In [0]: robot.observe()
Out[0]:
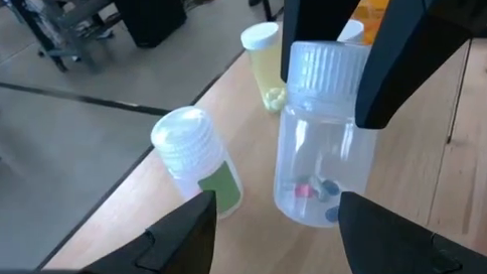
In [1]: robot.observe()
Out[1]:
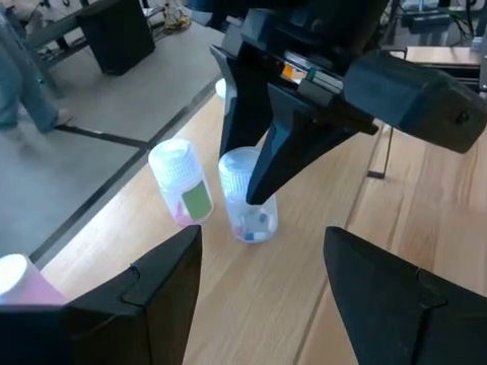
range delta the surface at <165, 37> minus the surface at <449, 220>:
3.24 metres
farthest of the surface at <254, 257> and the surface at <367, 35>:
The surface at <254, 257>
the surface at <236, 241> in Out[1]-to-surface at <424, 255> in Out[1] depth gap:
0.12 metres
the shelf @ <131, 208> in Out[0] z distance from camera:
0.22 metres
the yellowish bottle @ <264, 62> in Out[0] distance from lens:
0.23 metres
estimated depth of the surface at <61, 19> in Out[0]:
2.91 metres
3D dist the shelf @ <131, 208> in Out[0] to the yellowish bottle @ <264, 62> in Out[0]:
0.13 metres
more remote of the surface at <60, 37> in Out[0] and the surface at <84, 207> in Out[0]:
The surface at <60, 37> in Out[0]
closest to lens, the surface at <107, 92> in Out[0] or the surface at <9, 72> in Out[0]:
The surface at <107, 92> in Out[0]
